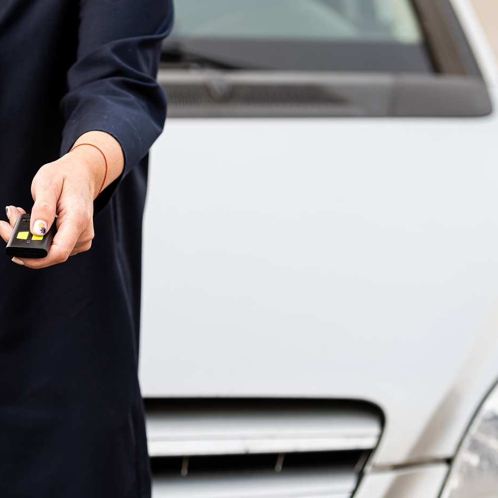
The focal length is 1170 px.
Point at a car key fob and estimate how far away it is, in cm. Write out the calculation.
Pixel: (29, 240)
Edge pixels: (6, 242), (53, 240)
Apparent span = √((53 − 6)² + (242 − 240)²) = 47 px
Real span ≈ 5.0 cm
Distance from the camera = focal length × real span / apparent span = 1170 × 5.0 / 47 = 124.5 cm
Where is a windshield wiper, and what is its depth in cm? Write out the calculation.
Pixel: (192, 57)
Edge pixels: (162, 51), (243, 68)
Apparent span = √((243 − 162)² + (68 − 51)²) = 83 px
Real span ≈ 18.3 cm
Distance from the camera = focal length × real span / apparent span = 1170 × 18.3 / 83 = 258.0 cm
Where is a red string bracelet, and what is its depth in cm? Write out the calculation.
Pixel: (103, 159)
Edge pixels: (86, 143), (104, 186)
Apparent span = √((104 − 86)² + (186 − 143)²) = 47 px
Real span ≈ 5.7 cm
Distance from the camera = focal length × real span / apparent span = 1170 × 5.7 / 47 = 141.9 cm
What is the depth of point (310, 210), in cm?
214.4
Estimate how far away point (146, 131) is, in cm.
150.9
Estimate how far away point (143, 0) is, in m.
1.57
